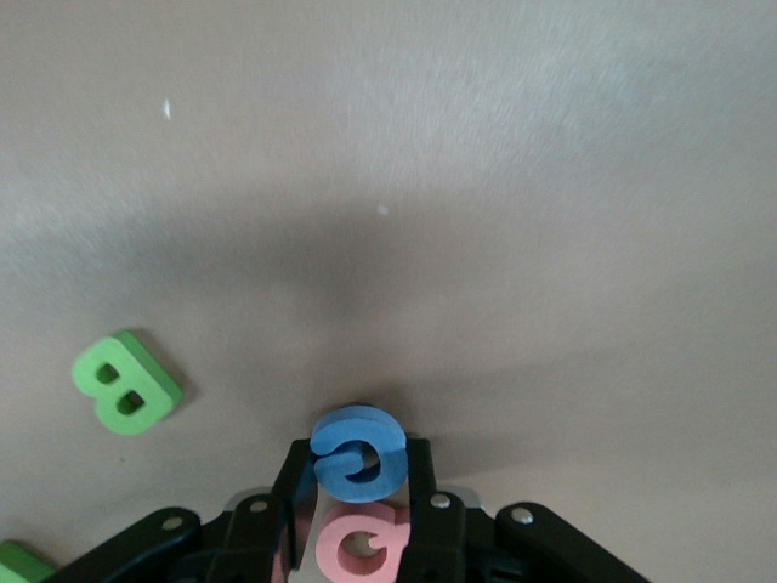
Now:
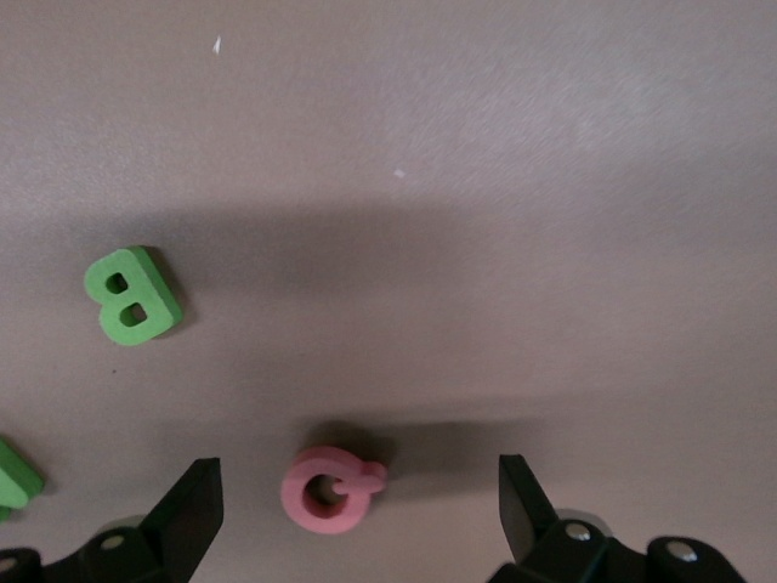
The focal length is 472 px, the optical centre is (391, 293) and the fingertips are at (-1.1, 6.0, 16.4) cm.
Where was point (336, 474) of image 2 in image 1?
[369, 529]
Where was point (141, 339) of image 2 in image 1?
[143, 425]
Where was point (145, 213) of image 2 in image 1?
[123, 294]
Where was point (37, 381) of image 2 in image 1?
[44, 483]
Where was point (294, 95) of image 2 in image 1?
[257, 147]
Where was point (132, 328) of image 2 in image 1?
[132, 416]
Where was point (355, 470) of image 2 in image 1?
[388, 521]
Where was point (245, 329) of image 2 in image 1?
[251, 393]
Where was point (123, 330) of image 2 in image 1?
[122, 420]
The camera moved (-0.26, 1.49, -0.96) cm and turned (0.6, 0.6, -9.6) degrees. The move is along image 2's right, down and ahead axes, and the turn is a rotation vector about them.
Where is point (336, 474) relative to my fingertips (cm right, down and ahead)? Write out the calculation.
Match in image 1: (369, 529)
Lens distortion: small
With the camera's turn undone = (369, 529) rotated by (-0.6, -0.6, 9.6) degrees = (324, 528)
Shift in y = 528 - 474 = 54 px
Pixels from centre = 528 - 293 = 235 px
Depth = (focal length × move down - pixels from centre × move ahead) / shift = (472 × 1.49 - 235 × (-0.96)) / 54 = (703.28 - (-225.6)) / 54 = 928.88 / 54 = 17.2 cm
Right of the camera = (x - centre x) × depth / focal length = (336 - 391) × 17.2 / 472 = -2.0 cm
Down from the camera = (y - centre y) × depth / focal length = (474 - 293) × 17.2 / 472 = 6.6 cm
From the fingertips = (right, down, depth) - fingertips = (-2.0, 6.6, 17.2) - (-1.1, 6.0, 16.4) = (-0.9, 0.6, 0.8) cm
Between the fingers? maybe
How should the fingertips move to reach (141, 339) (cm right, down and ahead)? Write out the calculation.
Match in image 1: (143, 425)
Lens distortion: small
With the camera's turn undone = (143, 425) rotated by (-0.6, -0.6, 9.6) degrees = (117, 387)
Shift in y = 387 - 339 = 48 px
Pixels from centre = 387 - 293 = 94 px
Depth = (focal length × move down - pixels from centre × move ahead) / shift = (472 × 1.49 - 94 × (-0.96)) / 48 = (703.28 - (-90.24)) / 48 = 793.52 / 48 = 16.5 cm
Right of the camera = (x - centre x) × depth / focal length = (141 - 391) × 16.5 / 472 = -8.7 cm
Down from the camera = (y - centre y) × depth / focal length = (339 - 293) × 16.5 / 472 = 1.6 cm
From the fingertips = (right, down, depth) - fingertips = (-8.7, 1.6, 16.5) - (-1.1, 6.0, 16.4) = (-7.6, -4.4, 0.1) cm
Between the fingers? no
